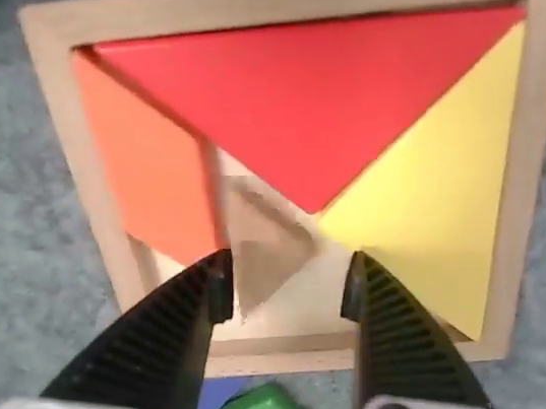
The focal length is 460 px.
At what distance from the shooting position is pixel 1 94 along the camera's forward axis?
0.123m

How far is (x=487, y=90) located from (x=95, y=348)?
10.5 cm

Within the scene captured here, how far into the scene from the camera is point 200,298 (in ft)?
0.355

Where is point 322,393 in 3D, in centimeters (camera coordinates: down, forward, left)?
(7.1, 17.6, -1.9)

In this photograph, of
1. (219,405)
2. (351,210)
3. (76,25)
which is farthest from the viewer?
(219,405)

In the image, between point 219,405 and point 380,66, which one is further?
point 219,405

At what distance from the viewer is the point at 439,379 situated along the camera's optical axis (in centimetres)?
8.4

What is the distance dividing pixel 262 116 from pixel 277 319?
0.239ft

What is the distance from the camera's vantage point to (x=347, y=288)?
119 millimetres

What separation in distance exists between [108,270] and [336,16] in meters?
0.096

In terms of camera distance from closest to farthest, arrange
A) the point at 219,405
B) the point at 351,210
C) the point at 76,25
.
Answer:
1. the point at 76,25
2. the point at 351,210
3. the point at 219,405

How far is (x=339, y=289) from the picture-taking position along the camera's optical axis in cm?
14.9

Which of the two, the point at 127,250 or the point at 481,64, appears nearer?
the point at 481,64

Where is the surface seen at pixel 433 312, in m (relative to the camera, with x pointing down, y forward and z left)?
(0.034, 0.145, -0.050)

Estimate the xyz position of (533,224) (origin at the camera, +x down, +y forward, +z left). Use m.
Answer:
(0.006, 0.140, -0.079)

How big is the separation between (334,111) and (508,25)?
0.043 meters

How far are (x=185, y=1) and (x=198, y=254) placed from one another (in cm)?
6.8

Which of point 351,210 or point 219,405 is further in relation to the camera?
point 219,405

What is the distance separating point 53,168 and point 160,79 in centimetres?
4.7

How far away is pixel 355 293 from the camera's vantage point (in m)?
0.116

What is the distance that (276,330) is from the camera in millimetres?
158

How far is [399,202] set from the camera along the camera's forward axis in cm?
12.6

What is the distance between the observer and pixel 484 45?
106 mm
